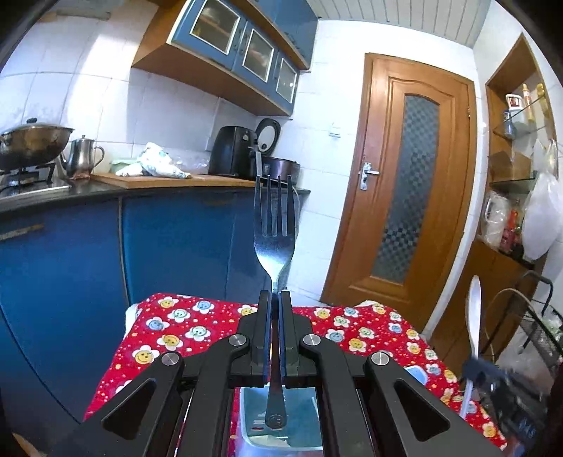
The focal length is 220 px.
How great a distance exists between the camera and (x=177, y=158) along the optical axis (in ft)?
3.404

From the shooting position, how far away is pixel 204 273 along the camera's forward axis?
2.495 ft

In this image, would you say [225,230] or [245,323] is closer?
[245,323]

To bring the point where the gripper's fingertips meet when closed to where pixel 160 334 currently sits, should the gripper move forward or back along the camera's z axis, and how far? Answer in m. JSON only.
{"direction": "forward", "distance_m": 0.158}

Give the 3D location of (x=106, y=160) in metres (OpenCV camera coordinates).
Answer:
(-0.736, -0.346, 0.677)

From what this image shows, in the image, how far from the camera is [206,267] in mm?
770

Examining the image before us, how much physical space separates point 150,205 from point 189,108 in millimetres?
823

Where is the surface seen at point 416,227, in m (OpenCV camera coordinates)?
(0.897, -0.083, 1.194)

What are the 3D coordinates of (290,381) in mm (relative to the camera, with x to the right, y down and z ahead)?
(5, 47, 62)

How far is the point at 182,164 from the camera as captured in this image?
0.867 meters

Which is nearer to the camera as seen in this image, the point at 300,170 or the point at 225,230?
the point at 225,230

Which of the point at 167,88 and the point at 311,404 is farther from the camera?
the point at 167,88

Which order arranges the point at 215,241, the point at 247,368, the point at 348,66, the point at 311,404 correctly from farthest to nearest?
1. the point at 348,66
2. the point at 215,241
3. the point at 311,404
4. the point at 247,368

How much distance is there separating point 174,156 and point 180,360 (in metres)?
1.194

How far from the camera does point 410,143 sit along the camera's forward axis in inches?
42.95

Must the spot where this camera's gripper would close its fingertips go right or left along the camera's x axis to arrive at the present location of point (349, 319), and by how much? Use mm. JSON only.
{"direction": "right", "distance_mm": 158}

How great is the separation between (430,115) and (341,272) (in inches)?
50.19

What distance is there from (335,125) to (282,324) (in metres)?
1.521

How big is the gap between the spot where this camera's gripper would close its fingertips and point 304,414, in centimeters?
13.4

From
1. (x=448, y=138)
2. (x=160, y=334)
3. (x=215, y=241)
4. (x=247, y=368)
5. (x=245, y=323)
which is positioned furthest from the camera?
(x=448, y=138)

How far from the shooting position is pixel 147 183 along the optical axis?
1.425 ft

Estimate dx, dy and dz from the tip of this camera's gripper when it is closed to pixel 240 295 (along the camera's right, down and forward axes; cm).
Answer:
(-18.3, 24.0, 93.7)

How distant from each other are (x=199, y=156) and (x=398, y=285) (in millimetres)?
1536

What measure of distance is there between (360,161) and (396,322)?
110.9cm

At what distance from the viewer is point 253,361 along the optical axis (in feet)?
0.224

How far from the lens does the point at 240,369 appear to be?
0.212 ft

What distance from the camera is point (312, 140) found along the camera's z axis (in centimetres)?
139.5
